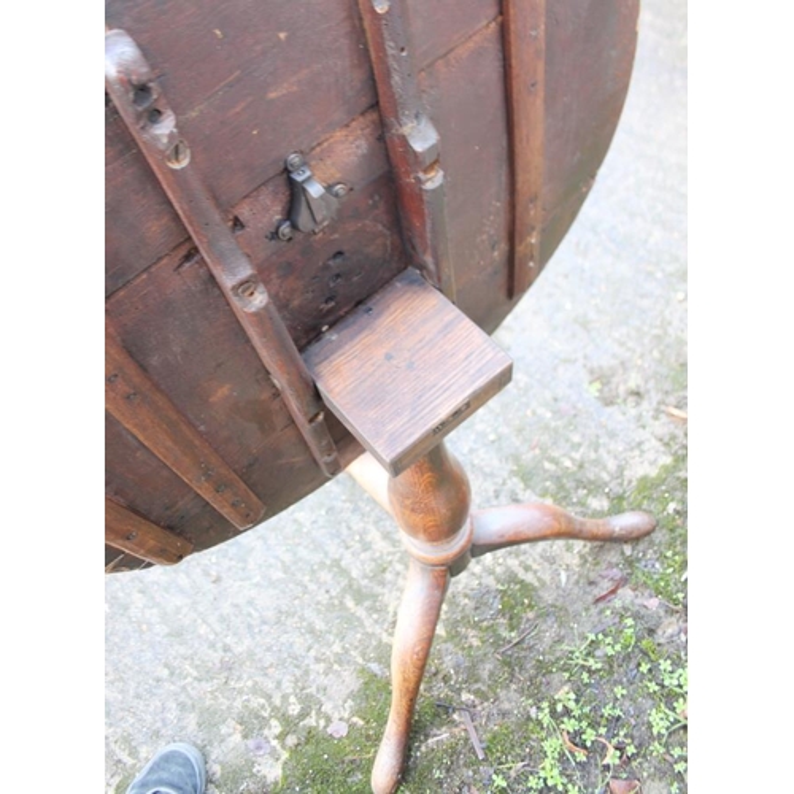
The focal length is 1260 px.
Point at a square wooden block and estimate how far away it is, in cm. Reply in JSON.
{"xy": [405, 370], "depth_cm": 127.8}
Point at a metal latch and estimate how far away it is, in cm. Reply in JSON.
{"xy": [308, 200], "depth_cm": 113.9}
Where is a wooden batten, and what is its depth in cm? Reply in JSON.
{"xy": [213, 237], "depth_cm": 108.1}
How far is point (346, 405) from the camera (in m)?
1.262
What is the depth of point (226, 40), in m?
1.015
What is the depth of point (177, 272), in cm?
111.0
